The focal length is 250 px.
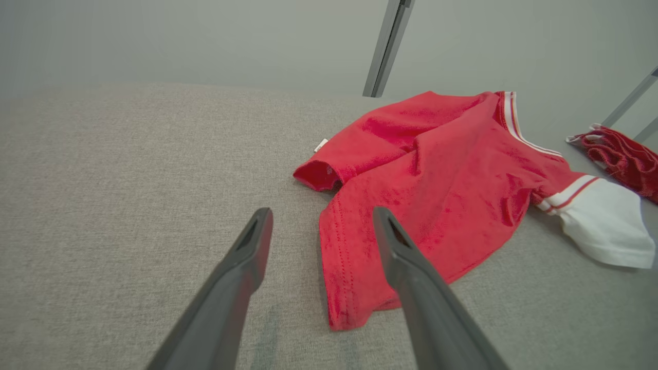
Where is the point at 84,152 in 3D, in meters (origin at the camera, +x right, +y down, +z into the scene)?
(-0.231, -0.027, 0.230)

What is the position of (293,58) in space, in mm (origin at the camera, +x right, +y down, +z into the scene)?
(-87, -304, 625)

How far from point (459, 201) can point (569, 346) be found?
0.137 metres

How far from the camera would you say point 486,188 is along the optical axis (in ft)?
0.866

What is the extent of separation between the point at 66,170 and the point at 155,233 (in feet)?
0.391

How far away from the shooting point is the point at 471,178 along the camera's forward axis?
274mm

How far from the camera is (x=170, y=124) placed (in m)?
0.278

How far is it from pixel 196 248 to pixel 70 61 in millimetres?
678

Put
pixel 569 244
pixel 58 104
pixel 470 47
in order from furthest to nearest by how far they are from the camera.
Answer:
pixel 470 47
pixel 58 104
pixel 569 244

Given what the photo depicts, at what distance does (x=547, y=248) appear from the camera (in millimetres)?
238

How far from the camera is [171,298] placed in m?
0.156

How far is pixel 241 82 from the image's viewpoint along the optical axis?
639 millimetres

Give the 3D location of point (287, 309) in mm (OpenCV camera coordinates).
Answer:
(-27, 83, 164)

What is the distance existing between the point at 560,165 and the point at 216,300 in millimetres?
417

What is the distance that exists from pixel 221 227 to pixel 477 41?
80.8 centimetres

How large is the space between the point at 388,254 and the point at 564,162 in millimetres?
404

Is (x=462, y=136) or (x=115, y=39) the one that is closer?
(x=462, y=136)

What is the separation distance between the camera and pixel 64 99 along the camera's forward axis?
0.303 metres

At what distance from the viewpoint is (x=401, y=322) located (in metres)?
0.172

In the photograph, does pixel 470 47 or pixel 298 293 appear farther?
pixel 470 47

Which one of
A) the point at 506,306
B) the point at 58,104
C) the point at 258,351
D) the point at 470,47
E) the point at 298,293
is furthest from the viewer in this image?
the point at 470,47

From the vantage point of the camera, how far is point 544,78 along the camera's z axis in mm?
788

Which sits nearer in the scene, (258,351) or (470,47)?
(258,351)
